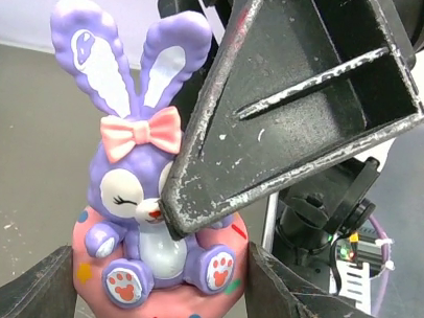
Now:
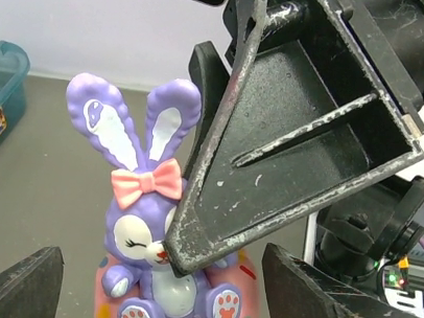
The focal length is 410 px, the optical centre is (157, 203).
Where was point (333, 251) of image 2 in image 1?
[292, 226]
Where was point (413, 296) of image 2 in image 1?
[360, 267]
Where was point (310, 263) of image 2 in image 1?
[271, 239]
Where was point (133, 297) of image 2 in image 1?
[120, 258]
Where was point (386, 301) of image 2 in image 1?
[338, 272]
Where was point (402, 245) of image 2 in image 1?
[354, 220]
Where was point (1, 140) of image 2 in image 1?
out of view
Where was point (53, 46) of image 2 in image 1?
[18, 13]
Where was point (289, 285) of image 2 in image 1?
on the gripper
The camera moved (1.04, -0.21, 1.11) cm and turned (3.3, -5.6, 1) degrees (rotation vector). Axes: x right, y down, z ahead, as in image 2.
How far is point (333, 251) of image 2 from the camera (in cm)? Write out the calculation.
Same point in image 1: (292, 226)
Lens distortion: small
Corrected for the turn = (292, 226) rotated by (-3.3, 5.6, -1) degrees = (339, 248)
Disparity in x = 339 - 333 = 6 px, too small to triangulate
Depth ≈ 43.3 cm
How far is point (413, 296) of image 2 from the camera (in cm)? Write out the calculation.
Same point in image 1: (360, 267)
Lens distortion: small
Corrected for the turn = (360, 267) rotated by (-3.3, 5.6, -1) degrees = (417, 292)
Disparity in x = 417 - 413 = 4 px, too small to triangulate
Depth ≈ 44.4 cm
